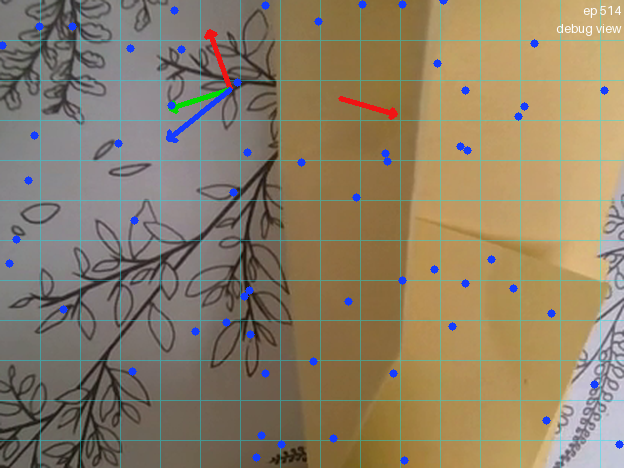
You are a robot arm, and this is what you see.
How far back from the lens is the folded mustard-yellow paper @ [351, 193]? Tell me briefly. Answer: Around 8.9 cm.
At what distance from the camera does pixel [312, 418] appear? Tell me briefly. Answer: Looks like 9.1 cm.
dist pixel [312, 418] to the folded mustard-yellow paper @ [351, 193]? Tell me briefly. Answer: My estimate is 3.6 cm.
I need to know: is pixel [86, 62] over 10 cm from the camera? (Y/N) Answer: N
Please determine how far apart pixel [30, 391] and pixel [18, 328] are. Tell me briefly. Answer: About 1.0 cm, straight-line.
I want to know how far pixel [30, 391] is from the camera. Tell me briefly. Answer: Its depth is about 8.5 cm.
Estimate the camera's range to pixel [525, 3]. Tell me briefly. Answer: Somewhere near 8.8 cm.
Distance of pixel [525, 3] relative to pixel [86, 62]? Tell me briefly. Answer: Straight line: 6.4 cm.
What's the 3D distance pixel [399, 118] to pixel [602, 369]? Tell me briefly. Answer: Somewhere around 5.6 cm.
